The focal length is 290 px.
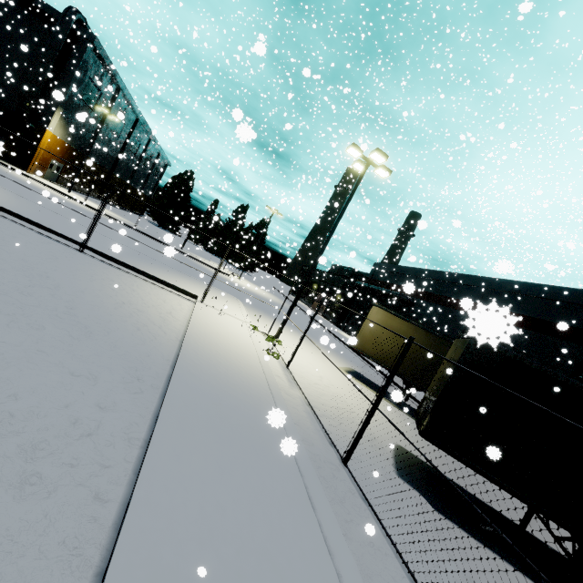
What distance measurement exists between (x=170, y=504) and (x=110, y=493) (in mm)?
651

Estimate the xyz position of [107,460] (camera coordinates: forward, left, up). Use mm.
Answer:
(3518, 2215, -2039)

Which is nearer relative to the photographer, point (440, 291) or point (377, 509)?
point (377, 509)

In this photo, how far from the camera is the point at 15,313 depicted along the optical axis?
5504mm

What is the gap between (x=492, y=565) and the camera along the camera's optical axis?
5.67 m

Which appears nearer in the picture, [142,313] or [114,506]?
[114,506]

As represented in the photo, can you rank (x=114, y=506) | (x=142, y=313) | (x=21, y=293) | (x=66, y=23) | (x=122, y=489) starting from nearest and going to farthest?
(x=114, y=506) < (x=122, y=489) < (x=21, y=293) < (x=142, y=313) < (x=66, y=23)

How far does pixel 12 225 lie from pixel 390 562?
1489 cm

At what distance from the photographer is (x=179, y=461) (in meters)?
3.85

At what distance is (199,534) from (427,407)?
21.2ft

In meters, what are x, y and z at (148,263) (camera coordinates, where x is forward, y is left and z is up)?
(16.03, 7.89, 1.53)

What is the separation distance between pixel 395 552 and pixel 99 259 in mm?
13716

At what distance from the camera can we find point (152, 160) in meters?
66.8

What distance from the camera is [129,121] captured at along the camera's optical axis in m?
47.5

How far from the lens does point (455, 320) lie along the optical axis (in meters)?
26.1

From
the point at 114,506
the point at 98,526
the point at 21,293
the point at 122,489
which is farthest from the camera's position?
the point at 21,293

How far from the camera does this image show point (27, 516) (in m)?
2.60

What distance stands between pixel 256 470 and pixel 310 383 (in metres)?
6.29

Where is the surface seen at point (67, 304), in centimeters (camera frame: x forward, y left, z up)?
(693, 531, -31)

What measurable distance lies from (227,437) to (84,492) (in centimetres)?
214

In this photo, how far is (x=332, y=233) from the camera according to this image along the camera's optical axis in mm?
14305

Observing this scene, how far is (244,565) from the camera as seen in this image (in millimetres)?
2994

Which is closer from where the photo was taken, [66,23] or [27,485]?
[27,485]
